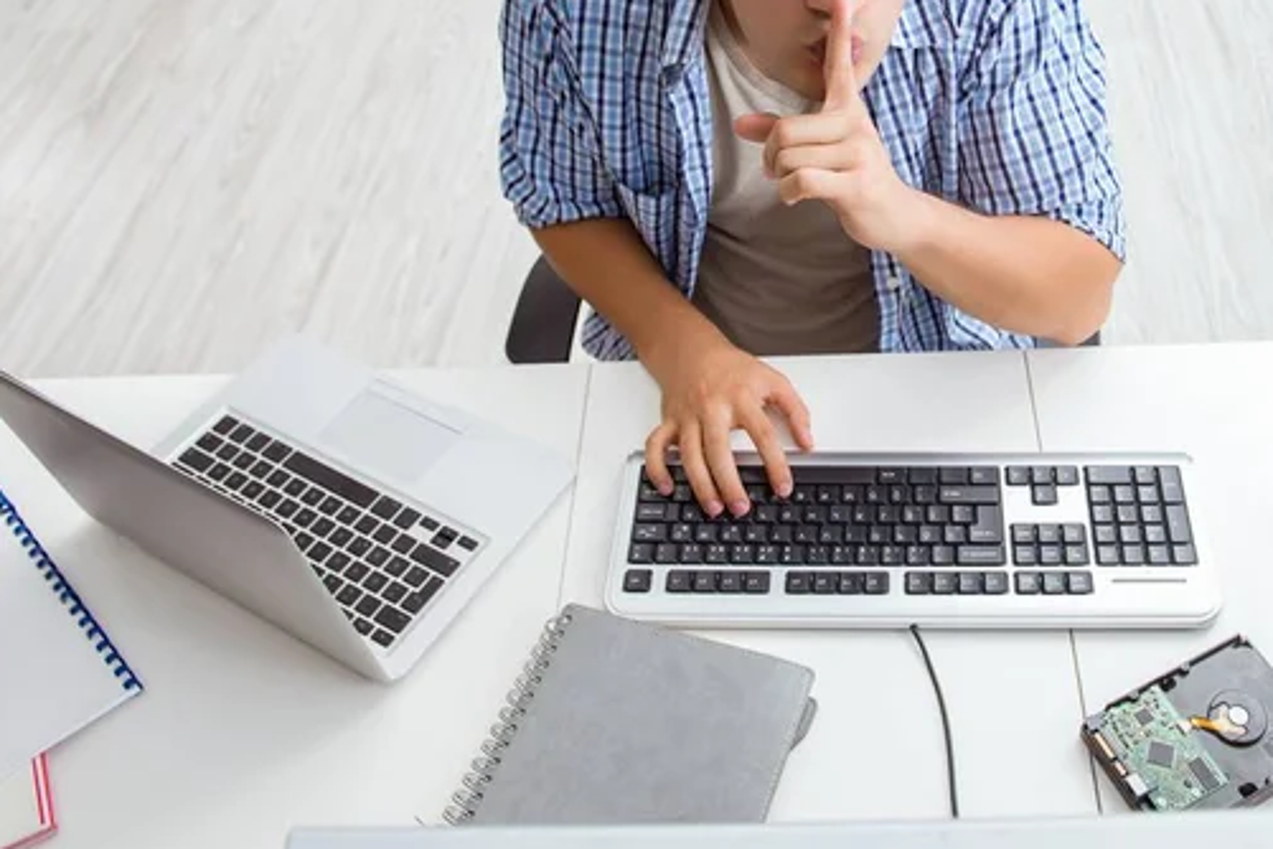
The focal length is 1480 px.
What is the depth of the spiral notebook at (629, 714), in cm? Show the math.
Opposite edges: (490, 730), (810, 727)
Physical size ~ 21.9 cm
Size in the image = sqrt((810 - 490)**2 + (730 - 727)**2) = 320 px
Depth = focal length * physical size / size in the image = 1480 * 21.9 / 320 = 101.3 cm
